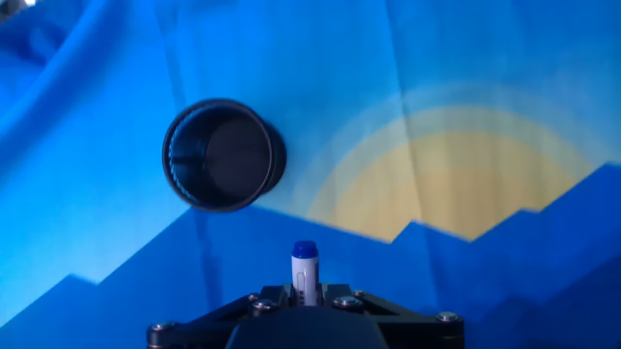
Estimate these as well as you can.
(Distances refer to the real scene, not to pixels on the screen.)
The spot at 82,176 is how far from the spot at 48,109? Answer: 79 millimetres.
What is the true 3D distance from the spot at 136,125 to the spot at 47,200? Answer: 114 millimetres.
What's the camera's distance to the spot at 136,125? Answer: 457 millimetres.
